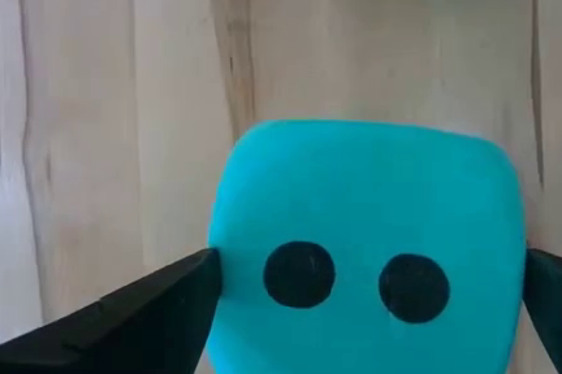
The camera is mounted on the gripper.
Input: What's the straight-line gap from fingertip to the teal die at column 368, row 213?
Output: ~1.3 centimetres
